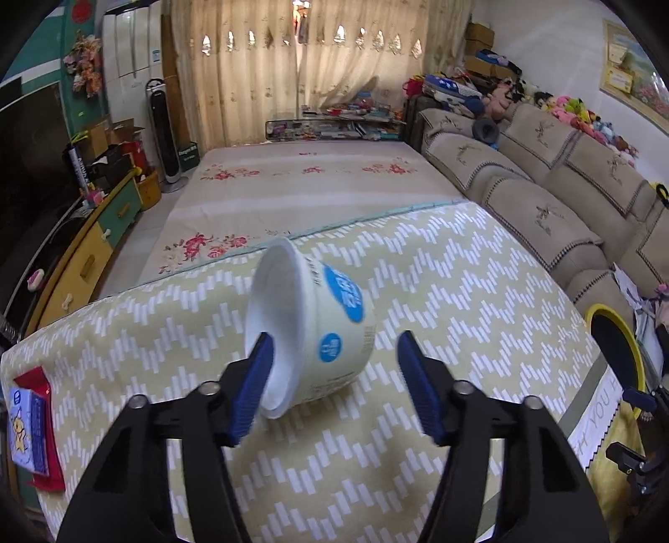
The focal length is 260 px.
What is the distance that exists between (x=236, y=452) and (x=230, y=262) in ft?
0.454

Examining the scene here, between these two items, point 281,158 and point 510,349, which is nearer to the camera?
point 510,349

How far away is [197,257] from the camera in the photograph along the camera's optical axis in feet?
3.077

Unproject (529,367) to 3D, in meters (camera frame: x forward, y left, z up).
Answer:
(0.158, -0.165, -0.078)

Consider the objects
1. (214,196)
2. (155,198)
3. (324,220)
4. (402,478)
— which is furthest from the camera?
(155,198)

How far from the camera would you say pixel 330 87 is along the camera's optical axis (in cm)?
199.4

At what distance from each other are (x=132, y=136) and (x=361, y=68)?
207.6cm

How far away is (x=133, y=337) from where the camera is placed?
0.136m

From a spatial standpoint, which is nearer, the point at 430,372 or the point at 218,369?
the point at 430,372

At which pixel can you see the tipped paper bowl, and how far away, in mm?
[310, 334], 92 mm

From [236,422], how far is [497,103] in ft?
8.271

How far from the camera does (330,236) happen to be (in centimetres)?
21.6

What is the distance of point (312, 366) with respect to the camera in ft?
0.308

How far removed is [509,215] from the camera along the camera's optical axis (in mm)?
1052

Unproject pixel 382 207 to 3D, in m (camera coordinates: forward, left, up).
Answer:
(1.264, -0.257, 0.345)

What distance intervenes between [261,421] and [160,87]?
7.058 ft

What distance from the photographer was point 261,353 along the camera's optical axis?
0.322 feet

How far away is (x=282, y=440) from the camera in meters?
0.125
